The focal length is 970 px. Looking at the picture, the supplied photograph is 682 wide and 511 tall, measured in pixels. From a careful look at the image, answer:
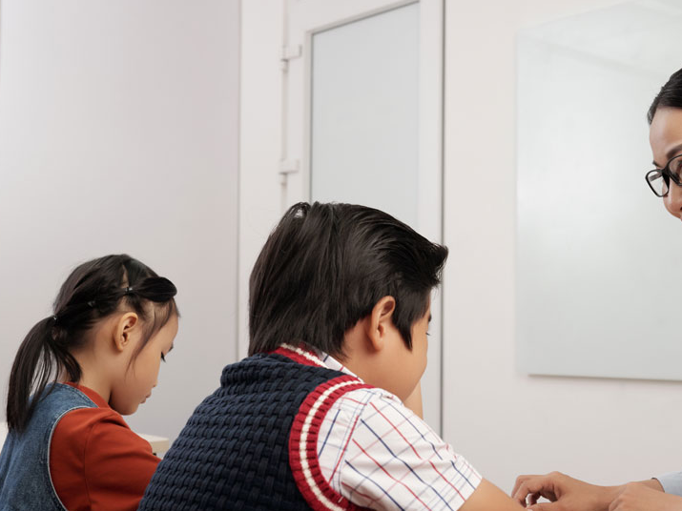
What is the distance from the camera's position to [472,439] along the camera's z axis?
11.8 ft

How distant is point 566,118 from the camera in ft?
10.7

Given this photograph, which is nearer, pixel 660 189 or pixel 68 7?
pixel 660 189

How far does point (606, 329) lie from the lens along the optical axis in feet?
10.2

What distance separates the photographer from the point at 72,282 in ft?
6.02

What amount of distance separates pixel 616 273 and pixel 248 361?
2.19 metres

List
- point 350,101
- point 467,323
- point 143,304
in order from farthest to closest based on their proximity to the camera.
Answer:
point 350,101, point 467,323, point 143,304

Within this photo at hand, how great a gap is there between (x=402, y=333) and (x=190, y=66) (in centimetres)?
370

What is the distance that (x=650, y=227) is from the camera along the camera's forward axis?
2.98 meters

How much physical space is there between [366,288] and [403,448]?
226mm

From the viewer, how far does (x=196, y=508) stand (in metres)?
1.04

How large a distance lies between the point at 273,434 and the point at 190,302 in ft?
11.9

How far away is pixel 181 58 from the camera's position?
4.65m

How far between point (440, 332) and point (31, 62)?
2060 millimetres

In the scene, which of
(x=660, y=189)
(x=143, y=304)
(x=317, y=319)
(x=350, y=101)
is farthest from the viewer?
(x=350, y=101)

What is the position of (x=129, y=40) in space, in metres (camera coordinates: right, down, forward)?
(-0.94, -0.96, 4.49)

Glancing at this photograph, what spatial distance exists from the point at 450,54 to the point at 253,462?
2982mm

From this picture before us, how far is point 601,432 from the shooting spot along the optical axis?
3.10 metres

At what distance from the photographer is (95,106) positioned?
4382mm

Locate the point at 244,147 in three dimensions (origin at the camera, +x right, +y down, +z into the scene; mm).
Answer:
(-463, -524, 4783)

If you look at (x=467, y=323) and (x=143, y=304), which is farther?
(x=467, y=323)

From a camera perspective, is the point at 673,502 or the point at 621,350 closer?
the point at 673,502

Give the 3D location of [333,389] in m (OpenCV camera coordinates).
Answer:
(-0.01, 0.14, 1.04)
